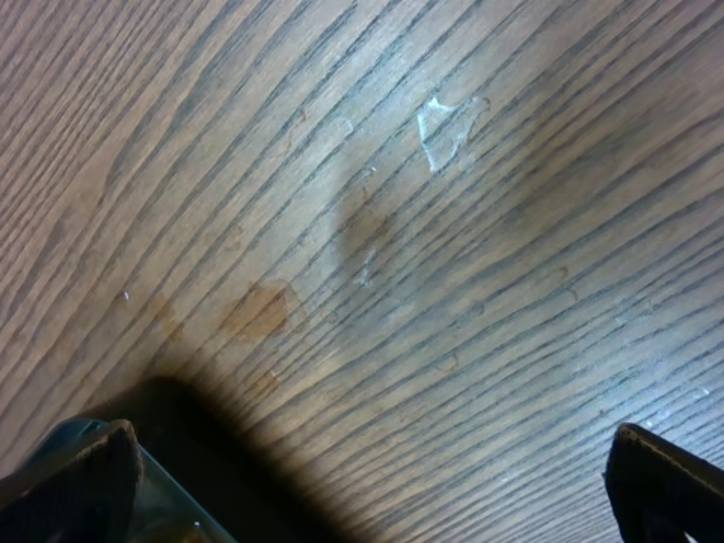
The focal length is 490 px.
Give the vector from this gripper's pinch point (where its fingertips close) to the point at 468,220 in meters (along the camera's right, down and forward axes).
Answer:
(0.036, -0.052, 0.076)

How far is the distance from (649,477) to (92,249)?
0.699 feet

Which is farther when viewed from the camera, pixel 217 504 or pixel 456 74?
pixel 217 504

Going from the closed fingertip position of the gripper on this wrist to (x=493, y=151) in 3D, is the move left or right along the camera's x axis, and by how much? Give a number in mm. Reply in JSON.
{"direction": "right", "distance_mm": 42}

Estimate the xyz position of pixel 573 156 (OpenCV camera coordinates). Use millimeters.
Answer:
(69, -37, 156)

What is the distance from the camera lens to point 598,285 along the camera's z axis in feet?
0.548

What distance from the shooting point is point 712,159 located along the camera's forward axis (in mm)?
148

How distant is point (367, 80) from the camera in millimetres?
164

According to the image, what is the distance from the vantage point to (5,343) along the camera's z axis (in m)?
0.239

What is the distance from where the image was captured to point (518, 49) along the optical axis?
151 mm

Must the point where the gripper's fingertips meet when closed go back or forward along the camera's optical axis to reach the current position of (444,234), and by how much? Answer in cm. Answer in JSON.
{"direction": "forward", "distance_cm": 7.9}

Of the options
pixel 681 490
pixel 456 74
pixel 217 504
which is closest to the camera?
pixel 681 490

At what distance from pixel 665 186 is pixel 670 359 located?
6.2cm

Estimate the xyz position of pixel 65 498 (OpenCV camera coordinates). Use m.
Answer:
(-0.045, 0.034, 0.074)

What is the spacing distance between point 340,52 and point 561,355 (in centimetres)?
13.2

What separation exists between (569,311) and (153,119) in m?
0.169

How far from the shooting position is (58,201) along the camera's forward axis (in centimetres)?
20.7

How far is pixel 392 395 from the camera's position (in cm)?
19.9

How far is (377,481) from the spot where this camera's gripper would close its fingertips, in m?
0.132

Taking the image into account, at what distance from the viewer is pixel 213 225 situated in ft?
0.636

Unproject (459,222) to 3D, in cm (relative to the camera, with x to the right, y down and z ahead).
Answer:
(3.4, -1.7, 17.1)

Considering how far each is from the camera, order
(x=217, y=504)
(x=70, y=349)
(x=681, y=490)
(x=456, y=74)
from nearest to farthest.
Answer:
(x=681, y=490)
(x=456, y=74)
(x=217, y=504)
(x=70, y=349)

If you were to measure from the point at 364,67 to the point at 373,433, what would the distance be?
0.143 m

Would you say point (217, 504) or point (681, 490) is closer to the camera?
point (681, 490)

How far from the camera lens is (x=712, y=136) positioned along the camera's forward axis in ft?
0.479

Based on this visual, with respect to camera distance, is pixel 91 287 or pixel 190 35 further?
pixel 91 287
